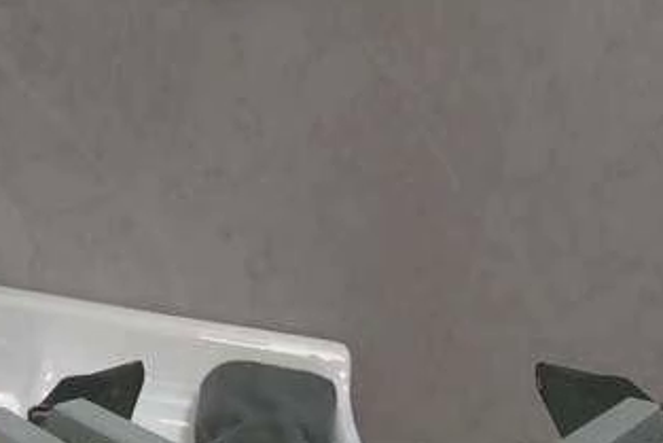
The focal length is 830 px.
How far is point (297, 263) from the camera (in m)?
0.607
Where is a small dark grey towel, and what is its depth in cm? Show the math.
Pixel: (257, 405)
Edge pixels: (198, 406), (333, 406)
Span in pixels = 333 - 198 = 135 px
Real span ≈ 8.7 cm
Distance = focal length × real span / span in pixels = 830 × 8.7 / 135 = 53.5 cm
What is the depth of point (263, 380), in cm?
53.4
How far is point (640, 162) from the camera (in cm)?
61.2
